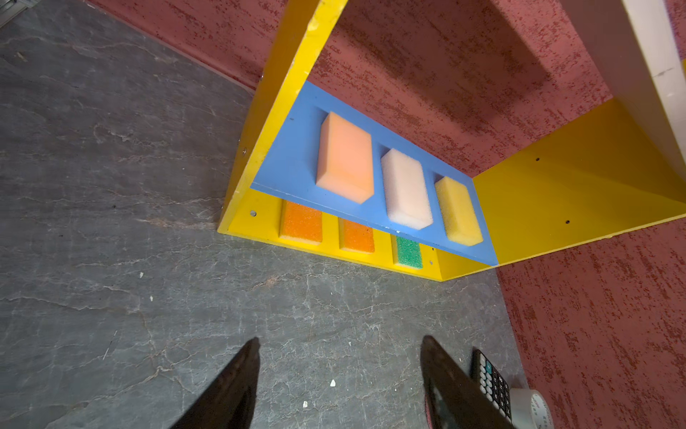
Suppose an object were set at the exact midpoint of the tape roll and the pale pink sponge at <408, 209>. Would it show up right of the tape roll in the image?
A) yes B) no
B)
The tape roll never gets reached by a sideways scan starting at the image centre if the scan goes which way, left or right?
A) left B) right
A)
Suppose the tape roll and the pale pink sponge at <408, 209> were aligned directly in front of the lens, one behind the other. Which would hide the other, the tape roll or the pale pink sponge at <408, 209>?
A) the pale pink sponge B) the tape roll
A)
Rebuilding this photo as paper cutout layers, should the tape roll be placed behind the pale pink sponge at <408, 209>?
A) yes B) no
A)
